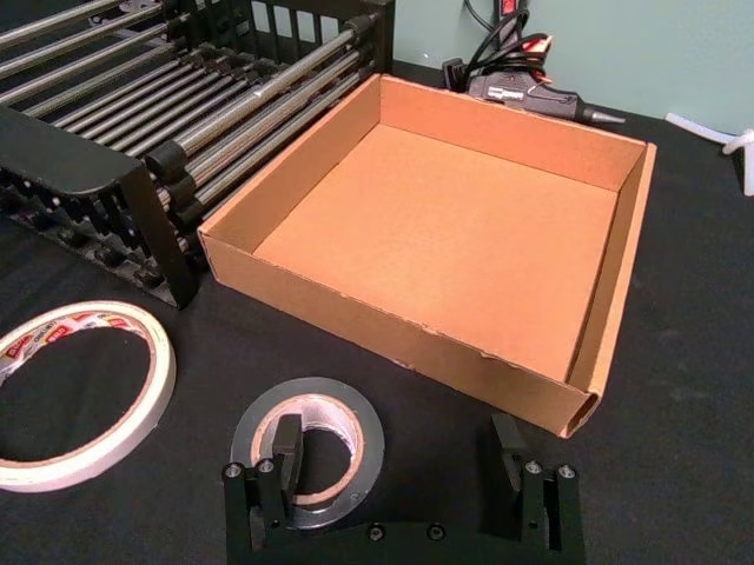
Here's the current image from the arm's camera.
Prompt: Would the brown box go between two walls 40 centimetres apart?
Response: Yes

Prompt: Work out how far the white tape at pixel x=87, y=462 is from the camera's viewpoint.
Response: 18.6 centimetres

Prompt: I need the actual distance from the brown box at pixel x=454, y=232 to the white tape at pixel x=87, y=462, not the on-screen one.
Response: 22.2 centimetres

